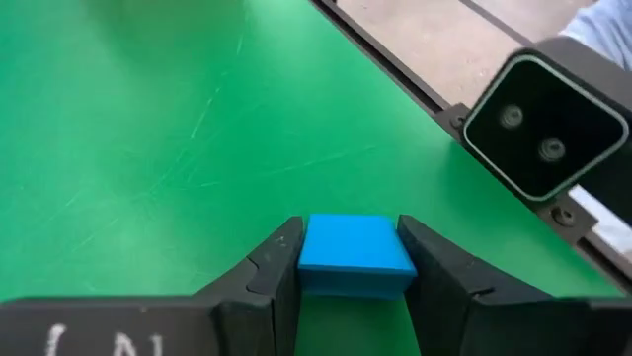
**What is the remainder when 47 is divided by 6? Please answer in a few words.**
The remainder is 5.

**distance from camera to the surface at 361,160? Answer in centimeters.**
13.4 centimeters

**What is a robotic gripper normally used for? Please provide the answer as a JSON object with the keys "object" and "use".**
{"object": "robotic gripper", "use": "grasping, holding and moving objects"}

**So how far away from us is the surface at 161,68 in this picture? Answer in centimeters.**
15.8 centimeters

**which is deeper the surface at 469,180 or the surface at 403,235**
the surface at 469,180

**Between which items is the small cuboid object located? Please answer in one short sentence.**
It is between the two fingers of the gripper.

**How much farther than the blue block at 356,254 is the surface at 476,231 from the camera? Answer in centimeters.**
2.6 centimeters

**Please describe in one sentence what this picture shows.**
The picture shows a blue block between the two dark fingers of a gripper, above a scratched green surface with a dark metal edge.

